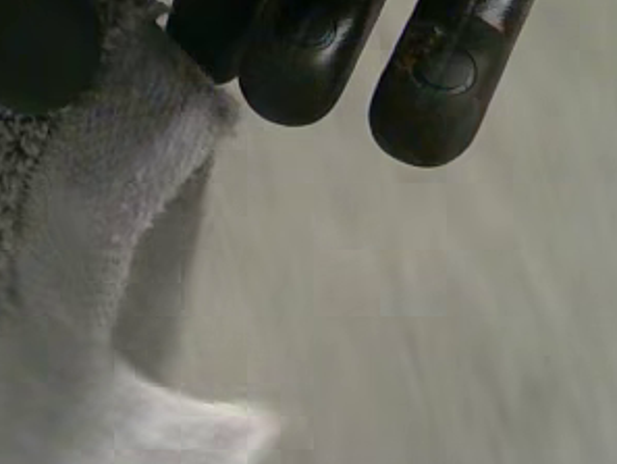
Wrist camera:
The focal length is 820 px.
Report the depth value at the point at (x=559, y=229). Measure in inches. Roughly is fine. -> 23
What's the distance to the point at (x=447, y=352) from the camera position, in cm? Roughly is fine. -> 62
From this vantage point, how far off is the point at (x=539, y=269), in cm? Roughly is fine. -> 60
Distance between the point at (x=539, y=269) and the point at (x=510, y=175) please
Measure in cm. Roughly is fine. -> 7
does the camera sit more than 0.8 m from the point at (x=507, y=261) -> No
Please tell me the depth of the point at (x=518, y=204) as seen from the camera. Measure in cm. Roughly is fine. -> 59
